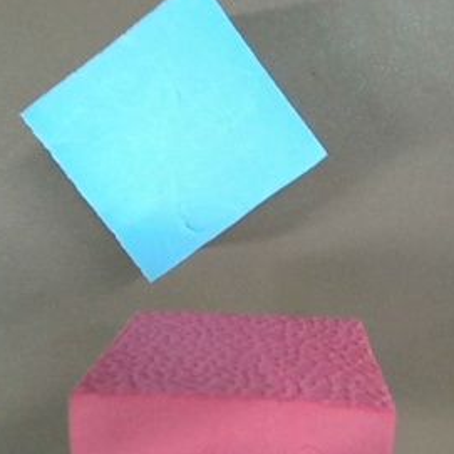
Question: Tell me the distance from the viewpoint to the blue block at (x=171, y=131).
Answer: roughly 17.4 cm

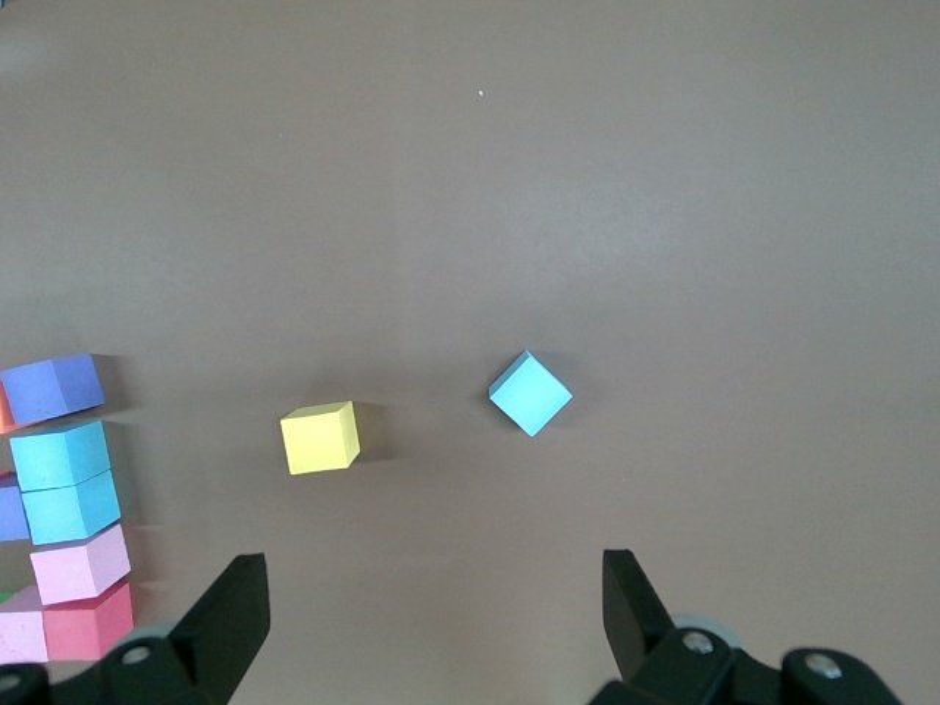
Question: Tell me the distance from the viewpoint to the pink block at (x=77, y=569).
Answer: roughly 61.3 cm

